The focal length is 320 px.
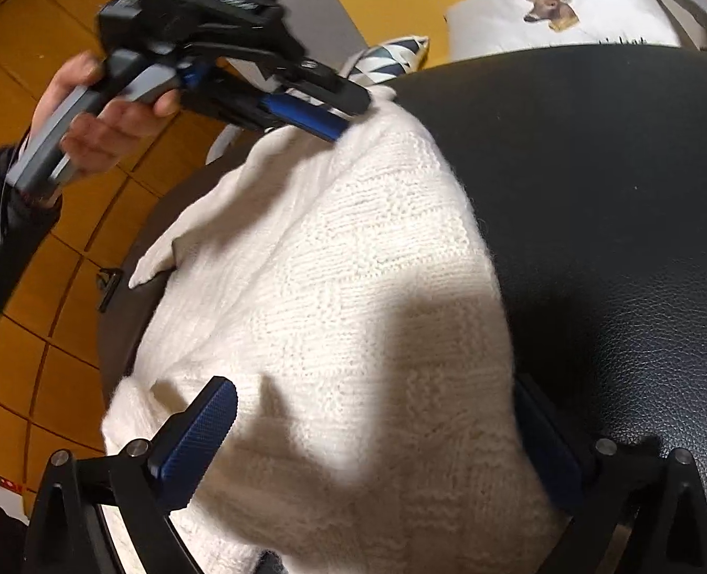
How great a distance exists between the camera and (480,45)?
0.401 m

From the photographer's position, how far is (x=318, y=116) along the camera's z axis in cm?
15.7

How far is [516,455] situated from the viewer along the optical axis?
2.78 inches

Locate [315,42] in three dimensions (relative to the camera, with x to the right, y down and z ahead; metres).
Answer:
(-0.127, -0.761, 0.788)

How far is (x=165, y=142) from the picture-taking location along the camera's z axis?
109.7 cm

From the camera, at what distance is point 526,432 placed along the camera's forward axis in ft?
0.243

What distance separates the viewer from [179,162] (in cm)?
116.3

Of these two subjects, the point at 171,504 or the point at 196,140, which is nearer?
the point at 171,504

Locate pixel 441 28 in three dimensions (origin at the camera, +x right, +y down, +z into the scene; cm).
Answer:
(20.8, -64.2, 58.4)

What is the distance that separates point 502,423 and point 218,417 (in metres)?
0.086

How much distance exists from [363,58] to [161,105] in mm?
580

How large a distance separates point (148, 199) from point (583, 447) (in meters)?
1.419

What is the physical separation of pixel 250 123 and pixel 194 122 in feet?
4.514

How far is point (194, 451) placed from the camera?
74 millimetres

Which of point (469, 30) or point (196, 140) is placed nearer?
point (469, 30)

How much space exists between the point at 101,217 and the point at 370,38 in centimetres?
113.3

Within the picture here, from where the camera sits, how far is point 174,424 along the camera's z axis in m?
0.075

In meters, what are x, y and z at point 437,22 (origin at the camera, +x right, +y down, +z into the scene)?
(0.198, -0.654, 0.573)

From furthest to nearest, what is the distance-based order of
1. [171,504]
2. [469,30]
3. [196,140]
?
[196,140]
[469,30]
[171,504]

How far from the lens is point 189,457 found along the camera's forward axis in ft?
0.229

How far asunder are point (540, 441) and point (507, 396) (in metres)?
0.017

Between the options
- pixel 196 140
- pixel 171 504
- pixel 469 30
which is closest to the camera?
pixel 171 504
